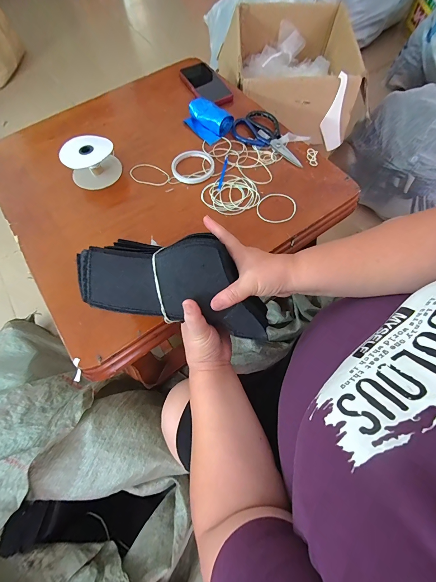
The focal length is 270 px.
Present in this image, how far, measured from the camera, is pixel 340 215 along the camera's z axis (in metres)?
0.54

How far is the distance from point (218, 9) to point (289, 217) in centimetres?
146.0

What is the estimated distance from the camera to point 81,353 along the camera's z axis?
410 millimetres

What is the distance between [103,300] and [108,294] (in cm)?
1.0

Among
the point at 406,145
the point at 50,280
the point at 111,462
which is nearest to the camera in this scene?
the point at 50,280

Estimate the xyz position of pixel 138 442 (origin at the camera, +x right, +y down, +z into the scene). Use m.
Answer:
(-0.154, 0.295, 0.519)

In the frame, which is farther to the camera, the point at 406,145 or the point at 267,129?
the point at 406,145

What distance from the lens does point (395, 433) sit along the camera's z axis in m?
0.18

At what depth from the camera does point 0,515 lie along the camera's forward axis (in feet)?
1.50

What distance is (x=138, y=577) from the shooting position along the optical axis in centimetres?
46.2

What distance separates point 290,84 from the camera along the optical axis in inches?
27.46

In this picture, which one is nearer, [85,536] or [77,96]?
[85,536]

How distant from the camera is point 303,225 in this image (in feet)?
1.66

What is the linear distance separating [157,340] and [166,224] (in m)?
0.22

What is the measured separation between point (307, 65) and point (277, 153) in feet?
1.92

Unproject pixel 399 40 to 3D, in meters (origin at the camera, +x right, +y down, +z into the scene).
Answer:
(1.028, -1.418, 1.512)

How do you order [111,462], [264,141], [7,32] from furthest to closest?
[7,32], [264,141], [111,462]

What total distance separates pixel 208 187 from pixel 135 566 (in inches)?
28.24

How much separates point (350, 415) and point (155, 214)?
0.46 m

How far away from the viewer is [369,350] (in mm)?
242

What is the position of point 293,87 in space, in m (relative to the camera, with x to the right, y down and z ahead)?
(0.197, -0.534, 0.702)

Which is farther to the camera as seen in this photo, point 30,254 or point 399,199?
point 399,199

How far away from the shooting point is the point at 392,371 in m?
0.21
